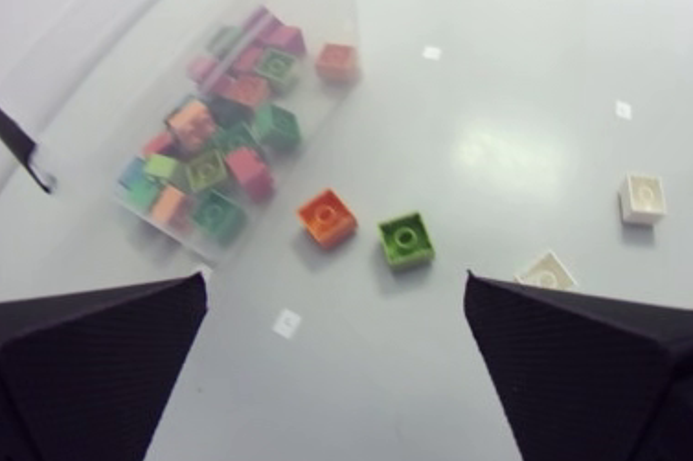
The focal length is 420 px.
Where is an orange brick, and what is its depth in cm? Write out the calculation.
Pixel: (326, 217)
Edge pixels: (312, 198), (343, 241)
Size in the image = √((343 − 312)² + (241 − 198)²) = 53 px
True size ≈ 3.9 cm
Depth = focal length × true size / size in the image = 420 × 3.9 / 53 = 30.9 cm
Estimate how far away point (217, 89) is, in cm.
22.5
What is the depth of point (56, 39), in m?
0.262
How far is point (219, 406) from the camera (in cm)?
25.7
